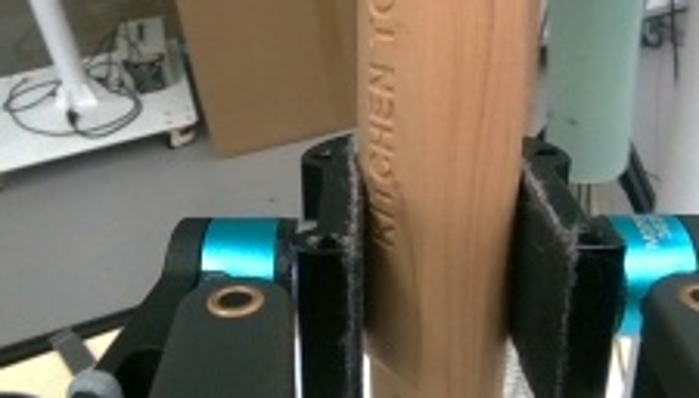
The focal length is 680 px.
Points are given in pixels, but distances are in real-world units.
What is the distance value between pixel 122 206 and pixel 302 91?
567 mm

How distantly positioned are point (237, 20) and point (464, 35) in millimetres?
1703

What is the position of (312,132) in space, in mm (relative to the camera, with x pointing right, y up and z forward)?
(-105, 193, 1937)

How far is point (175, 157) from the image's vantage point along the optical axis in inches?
76.16

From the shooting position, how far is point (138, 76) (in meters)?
2.099

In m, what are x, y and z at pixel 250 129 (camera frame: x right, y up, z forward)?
(-0.275, 0.196, 1.884)

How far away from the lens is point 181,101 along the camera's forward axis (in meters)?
2.030

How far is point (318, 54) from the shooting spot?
5.951 ft

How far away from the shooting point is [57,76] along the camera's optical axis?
2.242 metres

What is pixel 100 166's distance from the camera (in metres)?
1.940

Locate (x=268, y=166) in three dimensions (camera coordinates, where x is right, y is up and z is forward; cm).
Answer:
(-21.8, 9.1, 184.8)

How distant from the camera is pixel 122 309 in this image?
1.492 m

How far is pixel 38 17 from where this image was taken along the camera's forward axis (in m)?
1.906

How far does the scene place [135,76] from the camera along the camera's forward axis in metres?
2.100
